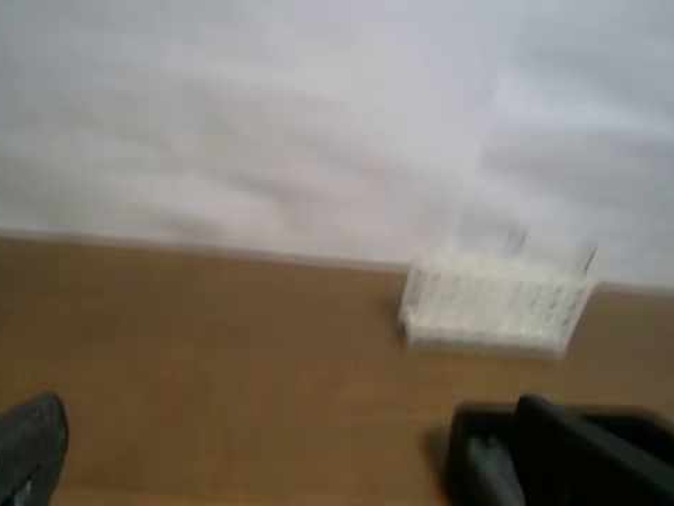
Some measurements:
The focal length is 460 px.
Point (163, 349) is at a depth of 41.3 centimetres.
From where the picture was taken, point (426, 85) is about 57.6 centimetres away.
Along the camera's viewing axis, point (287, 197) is 61.3 centimetres out.
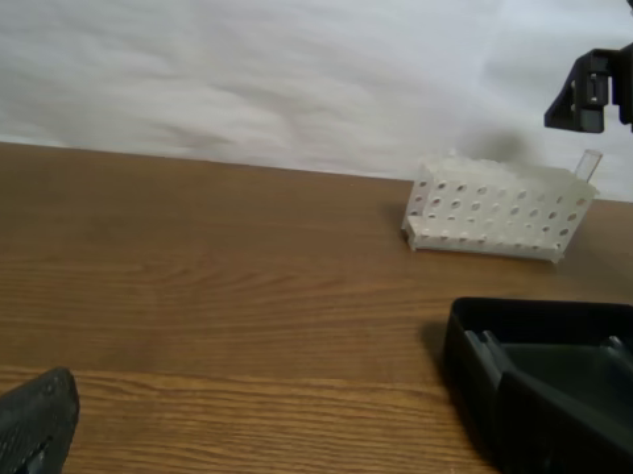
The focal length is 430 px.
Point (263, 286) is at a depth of 38.6 centimetres.
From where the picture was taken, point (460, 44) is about 56.4 centimetres away.
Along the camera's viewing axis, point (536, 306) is 35.6 centimetres out.
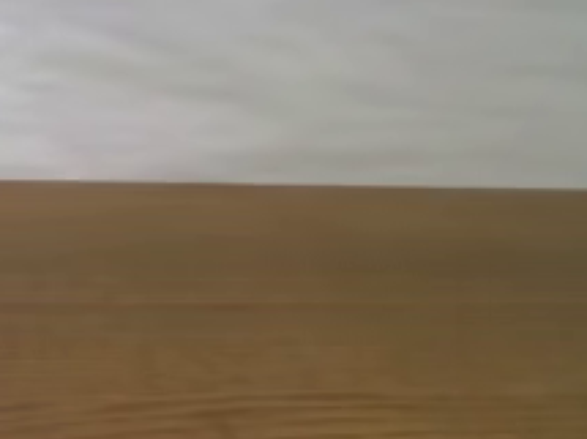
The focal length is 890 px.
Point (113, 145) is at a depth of 63.2 centimetres.
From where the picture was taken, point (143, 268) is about 53.2 centimetres away.
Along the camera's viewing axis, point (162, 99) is 62.9 centimetres out.
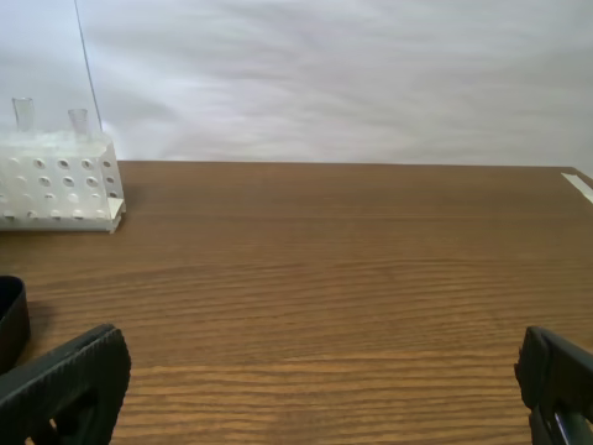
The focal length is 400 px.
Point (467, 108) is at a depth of 61.1 centimetres.
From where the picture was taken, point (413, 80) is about 58.3 centimetres away.
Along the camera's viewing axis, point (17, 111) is 55.7 centimetres out.
